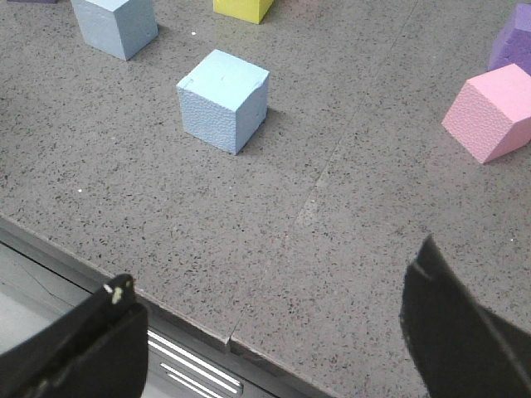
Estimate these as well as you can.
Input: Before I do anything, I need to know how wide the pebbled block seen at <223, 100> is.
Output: about 9.0 centimeters
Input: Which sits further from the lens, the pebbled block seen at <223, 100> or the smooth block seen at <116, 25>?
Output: the smooth block
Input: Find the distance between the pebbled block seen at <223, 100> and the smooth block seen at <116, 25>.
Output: about 16.6 centimeters
